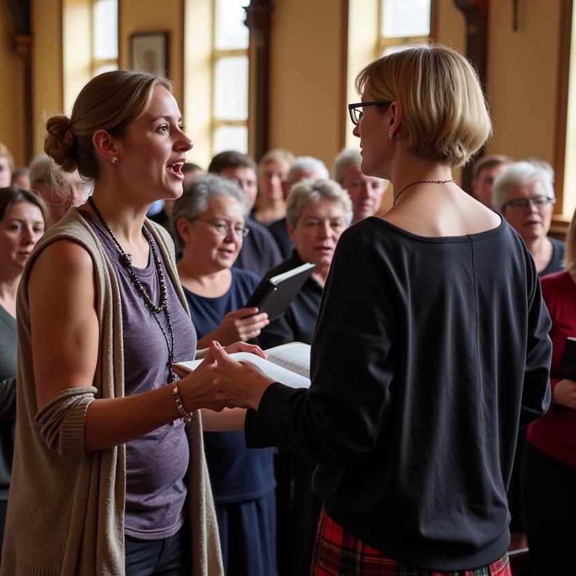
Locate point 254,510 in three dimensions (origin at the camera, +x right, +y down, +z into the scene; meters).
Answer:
(-0.10, 0.68, 2.89)

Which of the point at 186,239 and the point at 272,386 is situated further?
the point at 186,239

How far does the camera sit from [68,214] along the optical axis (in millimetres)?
1695

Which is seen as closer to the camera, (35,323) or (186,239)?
(35,323)

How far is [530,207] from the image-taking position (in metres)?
3.85

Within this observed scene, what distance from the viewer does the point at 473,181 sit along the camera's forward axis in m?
5.14

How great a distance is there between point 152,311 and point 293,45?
21.9 ft

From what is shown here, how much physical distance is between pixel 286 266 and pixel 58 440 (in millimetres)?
1693

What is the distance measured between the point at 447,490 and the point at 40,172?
3645 millimetres

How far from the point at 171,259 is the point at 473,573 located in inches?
33.7

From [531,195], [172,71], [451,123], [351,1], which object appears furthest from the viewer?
[172,71]

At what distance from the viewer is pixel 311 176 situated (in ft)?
17.8

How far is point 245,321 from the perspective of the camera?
257 centimetres

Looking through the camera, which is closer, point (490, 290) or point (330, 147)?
point (490, 290)

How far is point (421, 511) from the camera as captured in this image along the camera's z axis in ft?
4.57

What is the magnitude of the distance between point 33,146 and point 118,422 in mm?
10489

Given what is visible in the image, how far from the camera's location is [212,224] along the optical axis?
3.03 meters

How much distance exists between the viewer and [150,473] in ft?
5.61

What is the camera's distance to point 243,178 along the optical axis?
5.22 m

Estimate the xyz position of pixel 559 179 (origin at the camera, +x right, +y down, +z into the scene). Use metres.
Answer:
(1.70, -0.68, 5.93)

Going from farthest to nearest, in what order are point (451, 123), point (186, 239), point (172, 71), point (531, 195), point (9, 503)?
1. point (172, 71)
2. point (531, 195)
3. point (186, 239)
4. point (9, 503)
5. point (451, 123)

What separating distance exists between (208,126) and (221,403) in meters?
8.27

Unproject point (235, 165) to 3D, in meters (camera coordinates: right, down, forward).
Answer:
(-0.29, -0.67, 5.23)
